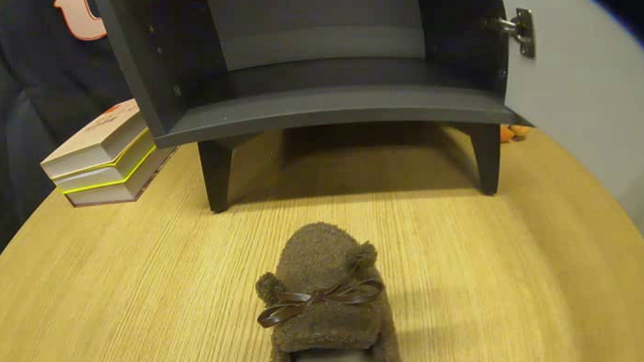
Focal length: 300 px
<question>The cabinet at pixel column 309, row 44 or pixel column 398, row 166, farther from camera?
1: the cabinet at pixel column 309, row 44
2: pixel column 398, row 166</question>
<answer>1</answer>
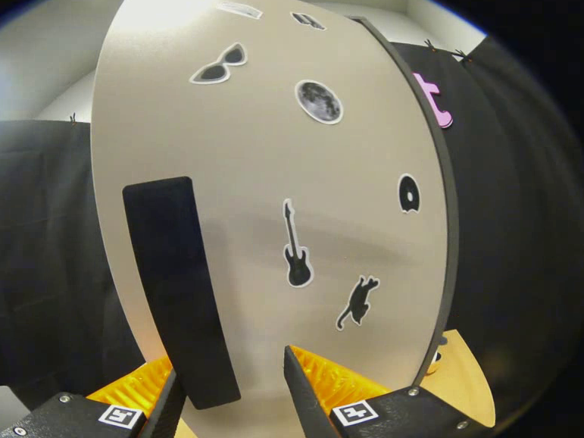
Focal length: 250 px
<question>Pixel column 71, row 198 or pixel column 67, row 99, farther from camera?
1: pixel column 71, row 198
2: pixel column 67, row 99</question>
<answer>2</answer>
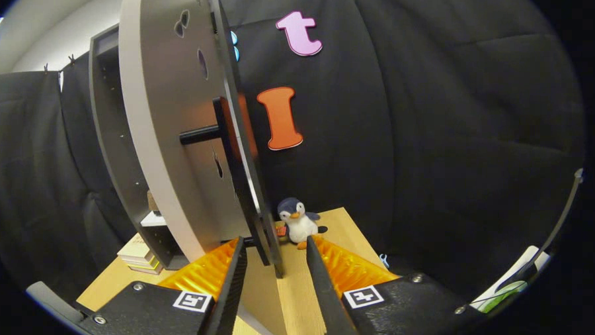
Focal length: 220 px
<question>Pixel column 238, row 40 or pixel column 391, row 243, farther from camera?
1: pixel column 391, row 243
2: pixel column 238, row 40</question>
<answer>1</answer>
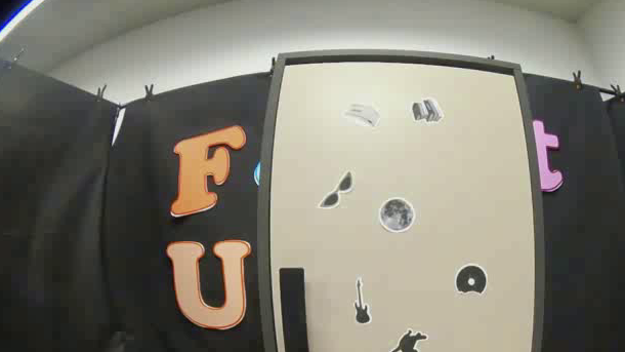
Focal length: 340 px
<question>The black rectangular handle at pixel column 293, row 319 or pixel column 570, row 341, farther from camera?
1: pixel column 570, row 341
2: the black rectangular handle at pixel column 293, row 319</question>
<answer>1</answer>
